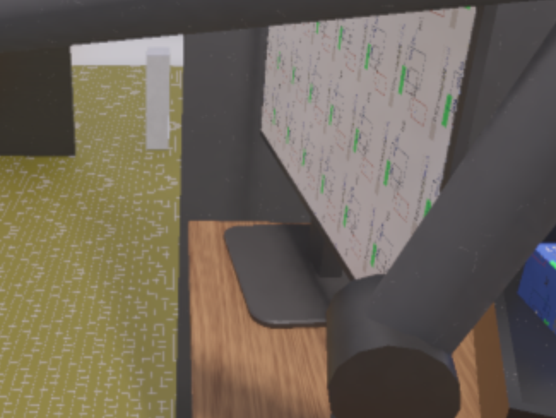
Is the point at x=257, y=292 less than 2000 mm from the camera? Return a boolean.
True
Estimate the distance that separates the point at x=373, y=268 and the point at x=476, y=211. Tell me briefly.
Around 243 mm, point to point.
I want the depth gap: how far behind the point at x=476, y=211 is the point at x=254, y=180? Tell me briefly.
Something like 775 mm.
What's the range from the camera to the point at x=373, y=268? Answer in a sentence.
I'd say 623 mm.
Work out whether the point at x=293, y=262 or the point at x=408, y=350 is the more distant one. Answer in a sentence.
The point at x=293, y=262 is the more distant one.
From this vantage point, how far off is the point at x=295, y=153? Tell me briefly.
Roughly 856 mm.
